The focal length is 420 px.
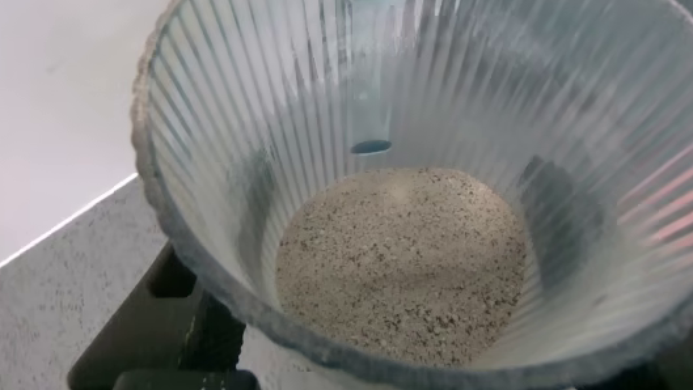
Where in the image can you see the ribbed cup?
(443, 176)

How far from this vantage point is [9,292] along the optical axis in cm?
43.2

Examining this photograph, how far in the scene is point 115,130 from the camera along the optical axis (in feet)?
1.223

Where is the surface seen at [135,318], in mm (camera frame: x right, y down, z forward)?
(-36, 21, 74)

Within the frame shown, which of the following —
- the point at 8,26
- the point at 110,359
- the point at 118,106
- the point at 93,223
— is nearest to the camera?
the point at 110,359

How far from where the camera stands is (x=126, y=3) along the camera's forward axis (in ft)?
0.967

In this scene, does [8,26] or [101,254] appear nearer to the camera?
[8,26]

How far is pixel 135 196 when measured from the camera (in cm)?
41.2

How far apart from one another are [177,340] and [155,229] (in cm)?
34.6

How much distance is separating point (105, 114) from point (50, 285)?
18.4cm

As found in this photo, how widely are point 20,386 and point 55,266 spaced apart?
0.351 feet

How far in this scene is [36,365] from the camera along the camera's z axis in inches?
15.06

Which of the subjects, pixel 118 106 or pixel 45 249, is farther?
pixel 45 249

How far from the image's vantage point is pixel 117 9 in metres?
0.296

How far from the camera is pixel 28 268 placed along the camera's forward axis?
0.435 m

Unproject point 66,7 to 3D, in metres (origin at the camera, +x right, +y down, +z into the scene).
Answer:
(-0.187, -0.126, 0.283)

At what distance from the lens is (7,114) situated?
1.070 feet

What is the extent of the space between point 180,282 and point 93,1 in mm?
288

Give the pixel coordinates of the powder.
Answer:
(400, 265)
